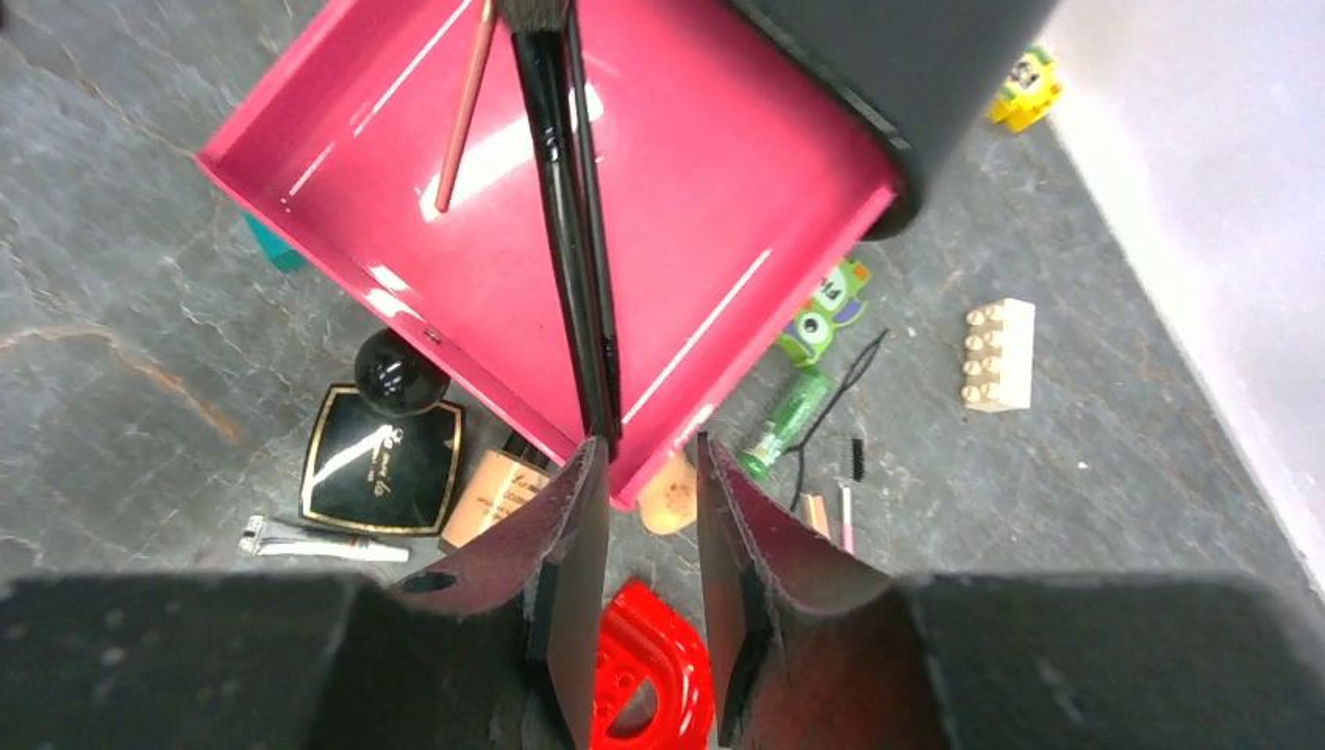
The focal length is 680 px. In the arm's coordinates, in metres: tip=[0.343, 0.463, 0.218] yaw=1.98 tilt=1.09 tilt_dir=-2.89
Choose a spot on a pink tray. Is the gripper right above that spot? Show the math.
Pink tray: at (747, 175)
Going straight down, the gripper lands at: (538, 478)
Gap right in the image ≈ 0.057 m
Gap up in the image ≈ 0.108 m
Image right, in the arm's axes = (cos(yaw), sin(yaw)) = (cos(1.98), sin(1.98)) = (-0.398, 0.917)
Image up, in the arm's axes = (-sin(yaw), cos(yaw)) = (-0.917, -0.398)
Move = gap right * image right + gap up * image up = 0.057 * (-0.398, 0.917) + 0.108 * (-0.917, -0.398) = (-0.122, 0.009) m
Goal = tip + move = (0.343, 0.463) + (-0.122, 0.009) = (0.221, 0.472) m
Distance to move = sqrt((-0.122)^2 + 0.009^2) = 0.122 m
Lined up (within 0.02 m)? 0.122 >= 0.02, so no
